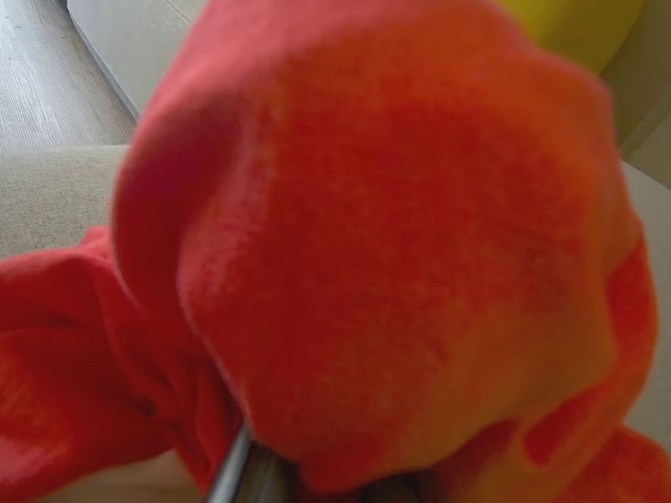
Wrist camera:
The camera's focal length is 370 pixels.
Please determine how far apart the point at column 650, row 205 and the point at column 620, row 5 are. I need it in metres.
0.384m
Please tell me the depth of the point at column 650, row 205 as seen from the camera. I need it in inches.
15.9in
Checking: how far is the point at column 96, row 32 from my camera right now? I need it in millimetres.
771mm
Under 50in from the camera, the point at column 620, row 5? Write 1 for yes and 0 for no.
1
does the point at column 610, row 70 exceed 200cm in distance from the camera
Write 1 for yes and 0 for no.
0
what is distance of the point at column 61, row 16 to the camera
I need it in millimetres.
1132mm
